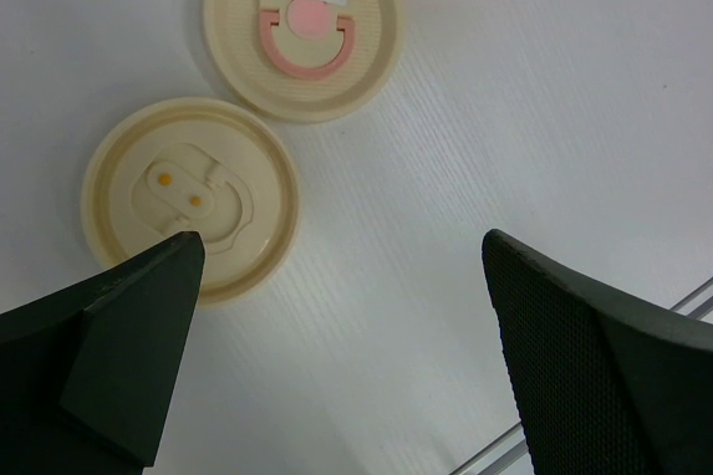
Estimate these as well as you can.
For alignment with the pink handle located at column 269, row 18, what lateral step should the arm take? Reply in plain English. 3.9 cm left, roughly.
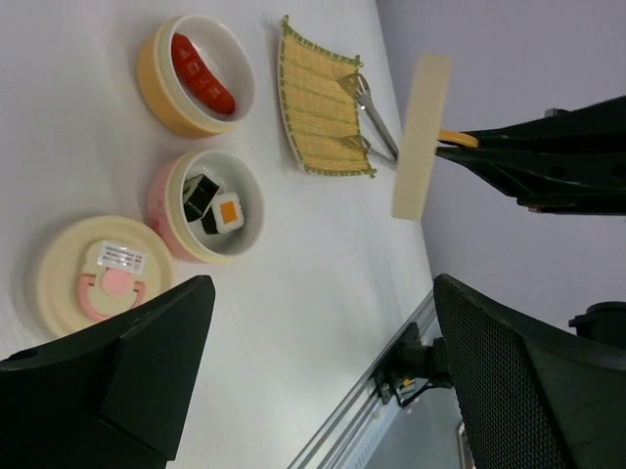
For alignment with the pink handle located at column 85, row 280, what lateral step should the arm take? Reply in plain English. 18.6 cm left, roughly.
